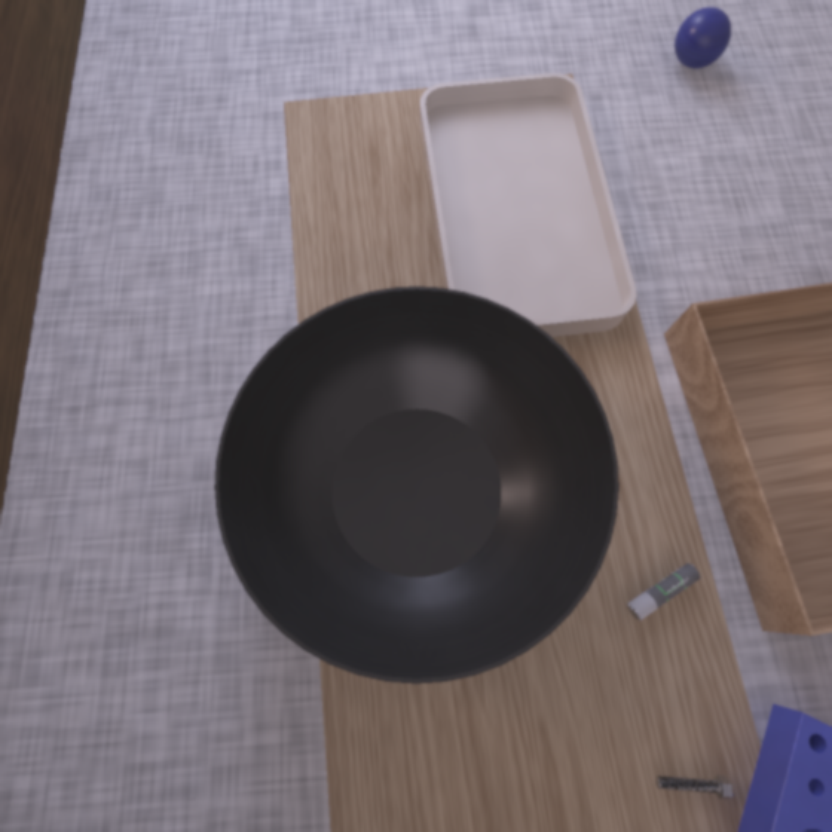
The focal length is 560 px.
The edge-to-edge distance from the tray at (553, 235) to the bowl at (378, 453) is 2.3 centimeters.
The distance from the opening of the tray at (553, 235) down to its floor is 1.7 centimeters.
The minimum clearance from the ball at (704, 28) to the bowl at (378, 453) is 29.7 centimeters.
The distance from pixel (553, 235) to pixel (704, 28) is 19.8 centimeters.
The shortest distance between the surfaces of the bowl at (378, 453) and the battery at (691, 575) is 5.6 centimeters.
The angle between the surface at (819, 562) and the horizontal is 0 degrees.
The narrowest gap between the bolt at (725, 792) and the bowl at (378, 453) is 11.0 centimeters.
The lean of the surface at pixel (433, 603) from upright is 51 degrees.
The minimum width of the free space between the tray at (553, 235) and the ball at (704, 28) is 9.0 centimeters.
